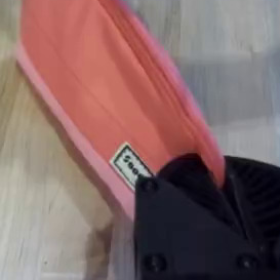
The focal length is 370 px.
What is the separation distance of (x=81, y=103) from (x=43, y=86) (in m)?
0.035

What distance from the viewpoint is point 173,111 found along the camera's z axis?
199mm

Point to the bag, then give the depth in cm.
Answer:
[101, 65], 21.4 cm

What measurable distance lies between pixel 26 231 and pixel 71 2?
155 millimetres

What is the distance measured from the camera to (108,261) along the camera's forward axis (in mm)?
261

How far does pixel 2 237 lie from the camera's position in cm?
25.3

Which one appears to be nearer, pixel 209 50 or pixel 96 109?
pixel 96 109

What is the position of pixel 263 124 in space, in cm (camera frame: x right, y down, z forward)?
(11.2, -1.4, 34.2)

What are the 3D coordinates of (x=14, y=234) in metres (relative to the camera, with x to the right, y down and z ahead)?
(-0.087, 0.065, 0.256)

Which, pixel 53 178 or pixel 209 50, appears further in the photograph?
pixel 209 50

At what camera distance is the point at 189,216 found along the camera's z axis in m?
0.141

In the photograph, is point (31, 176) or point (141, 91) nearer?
point (141, 91)

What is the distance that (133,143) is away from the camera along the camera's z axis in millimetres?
212

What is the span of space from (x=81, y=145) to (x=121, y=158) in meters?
0.030

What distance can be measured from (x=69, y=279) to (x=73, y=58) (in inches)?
5.72

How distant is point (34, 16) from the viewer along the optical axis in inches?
9.02

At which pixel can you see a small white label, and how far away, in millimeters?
(131, 165), 214 millimeters

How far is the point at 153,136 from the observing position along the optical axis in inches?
8.17

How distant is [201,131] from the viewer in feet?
0.634
